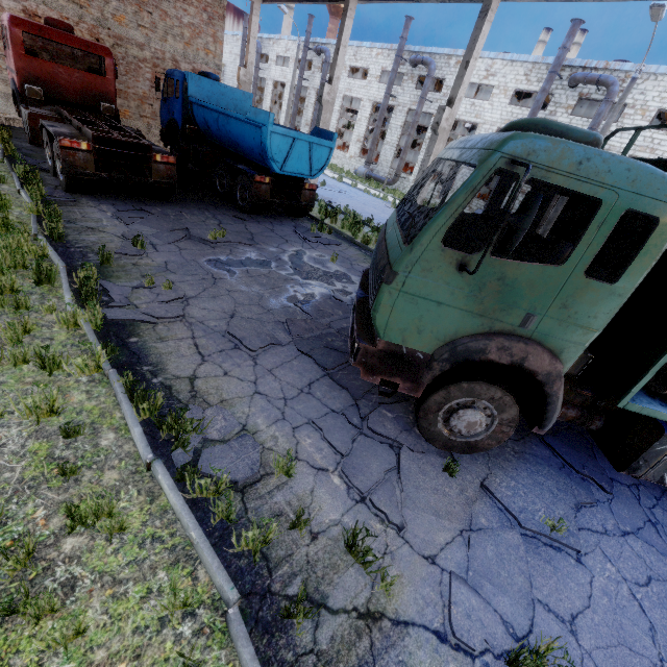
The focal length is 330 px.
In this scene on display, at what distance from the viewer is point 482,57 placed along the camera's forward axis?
84.5 ft

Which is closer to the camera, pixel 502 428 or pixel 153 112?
pixel 502 428

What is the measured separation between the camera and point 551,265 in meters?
3.18

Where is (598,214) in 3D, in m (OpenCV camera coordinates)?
(2.34, -1.05, 2.94)

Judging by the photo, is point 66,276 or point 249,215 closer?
point 66,276

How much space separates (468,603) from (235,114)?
13.4 metres

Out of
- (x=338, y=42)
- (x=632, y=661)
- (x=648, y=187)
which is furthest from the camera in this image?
(x=338, y=42)

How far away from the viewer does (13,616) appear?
2.24 metres

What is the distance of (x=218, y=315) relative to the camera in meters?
6.00

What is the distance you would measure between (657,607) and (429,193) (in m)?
32.0

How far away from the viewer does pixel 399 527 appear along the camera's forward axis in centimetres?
346

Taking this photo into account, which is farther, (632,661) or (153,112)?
(153,112)

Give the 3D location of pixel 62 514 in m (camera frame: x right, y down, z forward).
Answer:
(-2.29, 1.52, 2.81)

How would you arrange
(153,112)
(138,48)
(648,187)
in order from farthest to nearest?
1. (153,112)
2. (138,48)
3. (648,187)

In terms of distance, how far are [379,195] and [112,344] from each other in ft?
79.7

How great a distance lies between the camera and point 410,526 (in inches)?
139

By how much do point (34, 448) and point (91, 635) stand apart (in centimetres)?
180

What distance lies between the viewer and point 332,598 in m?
2.81

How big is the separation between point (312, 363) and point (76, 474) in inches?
129

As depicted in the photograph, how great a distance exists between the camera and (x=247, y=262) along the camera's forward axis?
839 centimetres

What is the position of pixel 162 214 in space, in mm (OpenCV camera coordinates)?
(-4892, -3405, 9516)

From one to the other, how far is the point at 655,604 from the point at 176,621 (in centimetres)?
474

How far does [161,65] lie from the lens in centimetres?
1606
